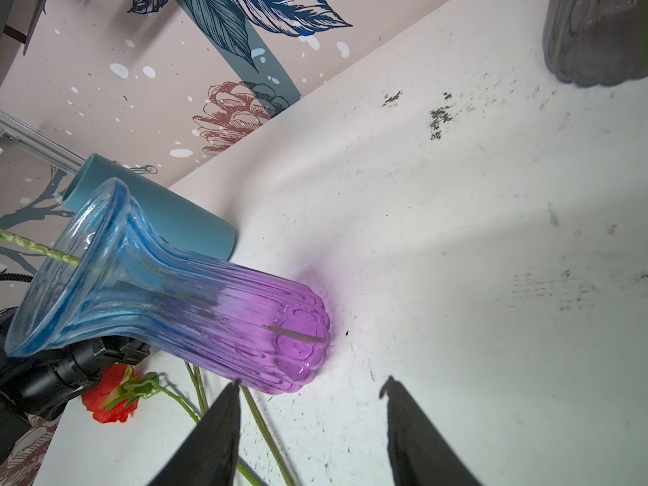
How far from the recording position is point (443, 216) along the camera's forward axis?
0.273 metres

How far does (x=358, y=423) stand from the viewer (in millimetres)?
238

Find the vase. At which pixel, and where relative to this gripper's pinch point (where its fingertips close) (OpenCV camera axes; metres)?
(178, 302), offset (-0.090, -0.013, 0.079)

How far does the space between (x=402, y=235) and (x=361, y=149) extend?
0.148 meters

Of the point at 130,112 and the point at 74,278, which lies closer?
the point at 74,278

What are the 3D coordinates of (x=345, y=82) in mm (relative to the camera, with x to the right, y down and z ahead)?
(36, -264, 476)

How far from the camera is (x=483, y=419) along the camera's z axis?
195 mm

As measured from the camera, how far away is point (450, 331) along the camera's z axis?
22.8 cm

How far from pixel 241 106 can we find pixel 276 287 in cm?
49.4

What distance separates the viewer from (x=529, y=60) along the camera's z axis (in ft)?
0.955

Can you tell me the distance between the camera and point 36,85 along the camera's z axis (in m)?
0.563

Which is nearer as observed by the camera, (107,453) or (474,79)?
(474,79)

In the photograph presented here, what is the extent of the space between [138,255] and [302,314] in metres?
0.142

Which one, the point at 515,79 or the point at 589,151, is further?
the point at 515,79

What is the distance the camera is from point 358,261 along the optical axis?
12.05 inches

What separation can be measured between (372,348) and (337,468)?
96mm

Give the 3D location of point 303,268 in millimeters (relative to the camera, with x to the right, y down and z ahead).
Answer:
(-27, 31, 348)

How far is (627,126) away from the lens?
218 millimetres
